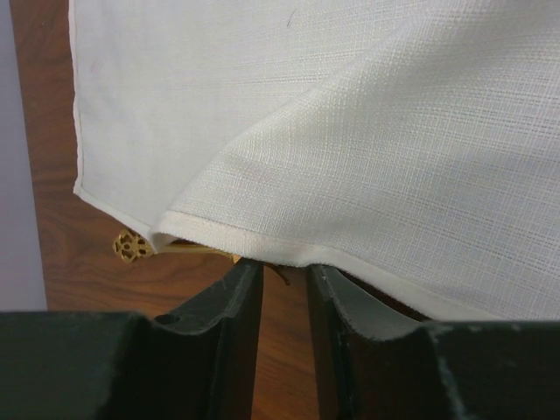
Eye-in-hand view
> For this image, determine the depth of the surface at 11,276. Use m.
~0.431 m
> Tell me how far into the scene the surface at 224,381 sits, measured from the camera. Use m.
~0.064 m
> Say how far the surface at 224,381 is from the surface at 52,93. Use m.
~0.379 m
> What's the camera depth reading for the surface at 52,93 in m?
~0.334 m
